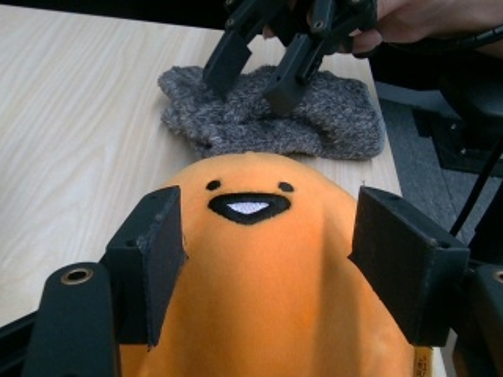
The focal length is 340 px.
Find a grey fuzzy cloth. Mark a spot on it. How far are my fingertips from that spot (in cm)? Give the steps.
Where the fingertips would meet: pixel (267, 211), depth ≈ 11.4 cm
Grey fuzzy cloth: pixel (332, 129), depth ≈ 25.6 cm
Ahead = object depth - fingertip depth = 25.6 - 11.4 = 14.2 cm
Right of the fingertips ≈ 6.1 cm
Down from the fingertips ≈ -5.2 cm
Distance = √(ahead² + right² + down²) = √(14.2² + 6.1² + (-5.2)²) = 16.3 cm
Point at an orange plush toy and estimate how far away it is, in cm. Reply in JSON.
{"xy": [277, 311], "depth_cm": 8.2}
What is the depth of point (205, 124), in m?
0.23
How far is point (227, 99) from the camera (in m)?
0.24
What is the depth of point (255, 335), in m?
0.08
